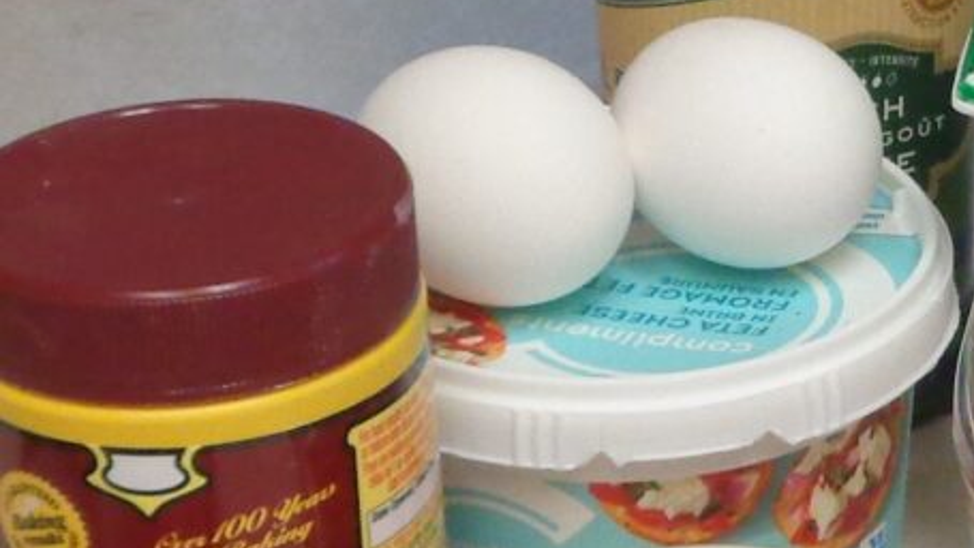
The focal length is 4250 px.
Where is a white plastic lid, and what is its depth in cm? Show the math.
Position in the image: (698, 349)
Edges: (435, 407), (951, 294)
Apparent size = sqrt((951 - 435)^2 + (407 - 294)^2) = 528 px
True size ≈ 8.5 cm
Distance from the camera = focal length * true size / apparent size = 4250 * 8.5 / 528 = 68.4 cm
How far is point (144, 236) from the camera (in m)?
0.61
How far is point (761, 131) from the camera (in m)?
0.69
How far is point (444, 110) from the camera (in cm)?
67.0
